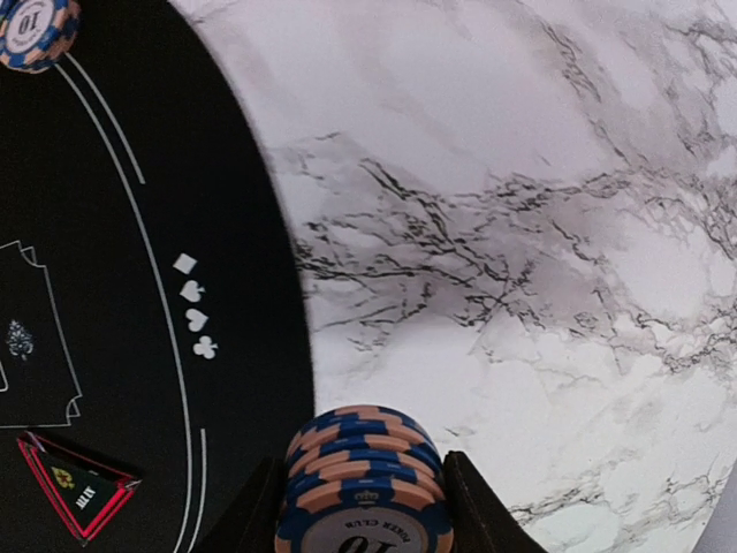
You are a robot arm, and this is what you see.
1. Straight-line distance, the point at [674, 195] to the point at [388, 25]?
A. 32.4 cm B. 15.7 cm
B
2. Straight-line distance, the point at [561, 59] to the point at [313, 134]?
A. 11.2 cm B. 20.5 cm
A
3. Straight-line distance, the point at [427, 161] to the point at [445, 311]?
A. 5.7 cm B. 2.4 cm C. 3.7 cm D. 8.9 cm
A
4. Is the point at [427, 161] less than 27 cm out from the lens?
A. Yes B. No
A
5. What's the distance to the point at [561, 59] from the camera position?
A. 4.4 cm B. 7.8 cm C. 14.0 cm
C
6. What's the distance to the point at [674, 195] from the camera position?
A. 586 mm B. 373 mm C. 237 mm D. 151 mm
D
